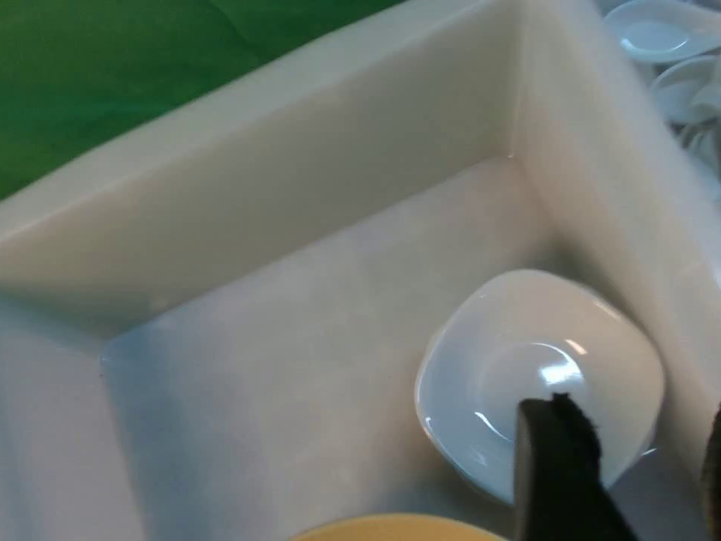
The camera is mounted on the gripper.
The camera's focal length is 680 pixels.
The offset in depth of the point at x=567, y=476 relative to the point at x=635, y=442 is -279 mm.
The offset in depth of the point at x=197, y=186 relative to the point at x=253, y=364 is -83 mm.
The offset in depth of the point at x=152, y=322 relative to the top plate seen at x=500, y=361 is 102 mm.
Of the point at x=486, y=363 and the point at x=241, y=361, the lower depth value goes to the point at x=486, y=363.
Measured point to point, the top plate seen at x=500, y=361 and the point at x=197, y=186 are 206 mm apart.
